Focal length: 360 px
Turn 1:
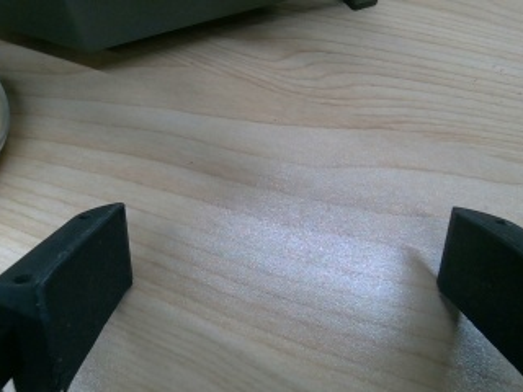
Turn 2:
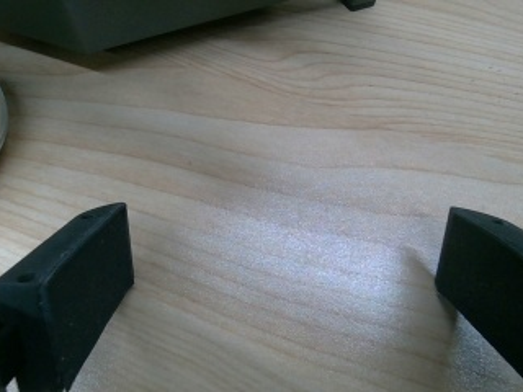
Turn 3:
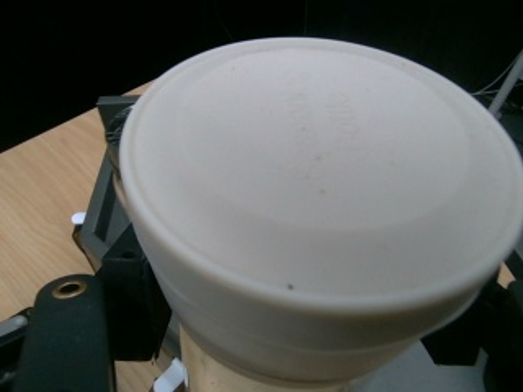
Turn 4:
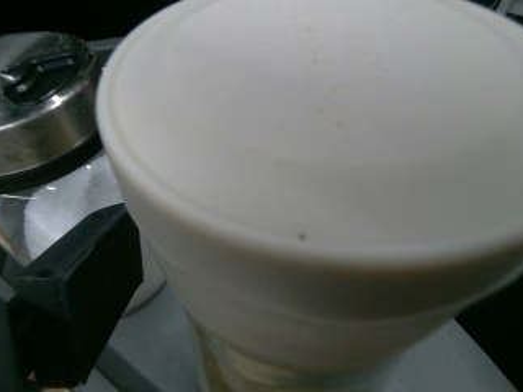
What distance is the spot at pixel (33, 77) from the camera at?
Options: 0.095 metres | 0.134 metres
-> 0.095 metres
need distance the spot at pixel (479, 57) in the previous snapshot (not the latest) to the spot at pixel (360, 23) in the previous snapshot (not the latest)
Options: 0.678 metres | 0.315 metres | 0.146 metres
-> 0.678 metres
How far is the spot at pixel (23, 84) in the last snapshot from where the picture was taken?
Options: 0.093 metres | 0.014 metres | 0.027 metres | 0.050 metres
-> 0.093 metres
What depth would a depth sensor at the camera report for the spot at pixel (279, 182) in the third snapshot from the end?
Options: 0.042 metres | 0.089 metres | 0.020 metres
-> 0.089 metres
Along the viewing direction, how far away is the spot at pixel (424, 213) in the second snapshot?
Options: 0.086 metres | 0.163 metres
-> 0.086 metres
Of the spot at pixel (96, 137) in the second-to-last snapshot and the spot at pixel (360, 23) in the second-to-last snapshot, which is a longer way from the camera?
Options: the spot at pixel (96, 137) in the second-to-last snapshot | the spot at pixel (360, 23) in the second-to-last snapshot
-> the spot at pixel (360, 23) in the second-to-last snapshot
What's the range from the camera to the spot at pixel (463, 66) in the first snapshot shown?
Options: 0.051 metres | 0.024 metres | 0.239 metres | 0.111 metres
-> 0.111 metres
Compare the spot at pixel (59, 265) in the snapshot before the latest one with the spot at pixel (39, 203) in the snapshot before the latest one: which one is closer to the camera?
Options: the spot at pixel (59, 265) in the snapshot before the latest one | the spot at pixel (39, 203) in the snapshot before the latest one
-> the spot at pixel (59, 265) in the snapshot before the latest one
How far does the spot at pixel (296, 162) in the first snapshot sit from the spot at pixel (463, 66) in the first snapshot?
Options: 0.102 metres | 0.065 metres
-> 0.065 metres
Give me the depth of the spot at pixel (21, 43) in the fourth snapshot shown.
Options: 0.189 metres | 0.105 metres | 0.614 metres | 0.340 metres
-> 0.105 metres
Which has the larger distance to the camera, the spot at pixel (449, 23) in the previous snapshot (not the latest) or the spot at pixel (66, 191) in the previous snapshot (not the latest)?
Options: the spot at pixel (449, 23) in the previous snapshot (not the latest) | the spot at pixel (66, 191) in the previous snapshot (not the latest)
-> the spot at pixel (449, 23) in the previous snapshot (not the latest)
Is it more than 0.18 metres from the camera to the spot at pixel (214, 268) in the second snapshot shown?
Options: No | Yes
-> No
